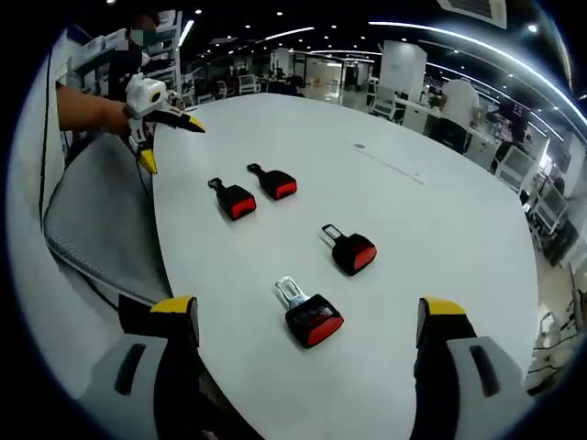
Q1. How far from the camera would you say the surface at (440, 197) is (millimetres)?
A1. About 448 mm.

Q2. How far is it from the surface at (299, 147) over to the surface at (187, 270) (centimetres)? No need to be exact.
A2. About 49 cm.

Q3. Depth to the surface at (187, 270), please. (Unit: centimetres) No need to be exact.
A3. About 24 cm.

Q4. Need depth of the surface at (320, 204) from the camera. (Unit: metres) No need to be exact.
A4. About 0.37 m.

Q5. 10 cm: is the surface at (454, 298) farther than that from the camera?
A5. Yes.

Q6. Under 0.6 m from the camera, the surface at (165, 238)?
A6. Yes.

